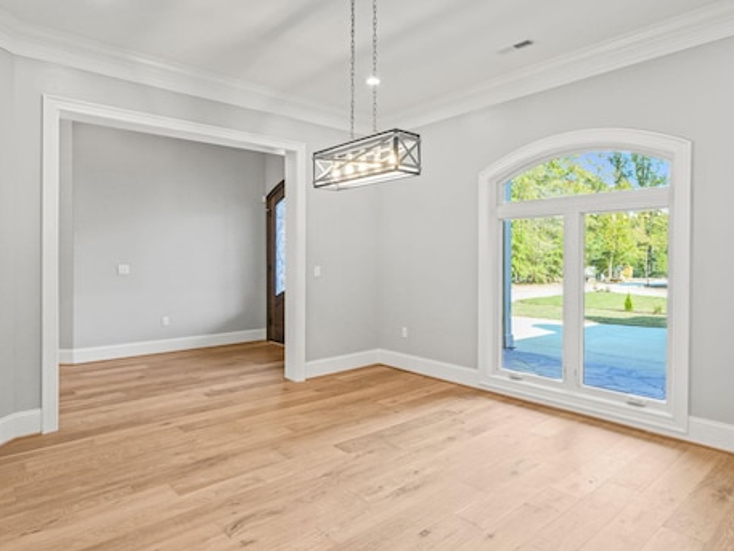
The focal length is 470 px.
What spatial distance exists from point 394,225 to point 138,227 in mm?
3558

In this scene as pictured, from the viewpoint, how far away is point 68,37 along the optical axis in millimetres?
3598

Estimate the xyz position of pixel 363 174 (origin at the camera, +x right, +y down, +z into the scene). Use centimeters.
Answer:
(-2, -63, 290)

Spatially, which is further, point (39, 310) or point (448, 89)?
point (448, 89)

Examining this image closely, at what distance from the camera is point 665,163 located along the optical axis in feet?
11.7

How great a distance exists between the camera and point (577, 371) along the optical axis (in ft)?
13.5

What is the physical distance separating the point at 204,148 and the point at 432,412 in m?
5.25

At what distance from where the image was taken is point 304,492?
9.00 ft

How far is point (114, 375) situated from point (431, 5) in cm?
497

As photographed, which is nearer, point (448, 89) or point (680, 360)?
point (680, 360)

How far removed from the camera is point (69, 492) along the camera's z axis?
278cm

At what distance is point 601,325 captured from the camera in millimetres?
3975

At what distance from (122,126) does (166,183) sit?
2.72 m

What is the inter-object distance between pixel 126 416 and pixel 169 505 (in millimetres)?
1723

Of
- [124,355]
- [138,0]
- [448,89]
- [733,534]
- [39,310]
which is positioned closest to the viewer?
[733,534]

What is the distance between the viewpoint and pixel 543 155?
422 cm

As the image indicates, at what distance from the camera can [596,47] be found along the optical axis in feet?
12.0

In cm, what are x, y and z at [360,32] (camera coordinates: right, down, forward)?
(-4, -181, 350)

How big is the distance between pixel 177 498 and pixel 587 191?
3.79 meters

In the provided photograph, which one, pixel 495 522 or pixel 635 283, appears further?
pixel 635 283

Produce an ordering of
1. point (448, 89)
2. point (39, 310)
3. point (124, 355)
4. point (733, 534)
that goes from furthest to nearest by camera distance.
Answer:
point (124, 355)
point (448, 89)
point (39, 310)
point (733, 534)

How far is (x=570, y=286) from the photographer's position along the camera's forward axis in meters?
4.13

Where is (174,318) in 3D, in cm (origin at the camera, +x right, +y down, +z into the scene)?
(-275, 61, 687)
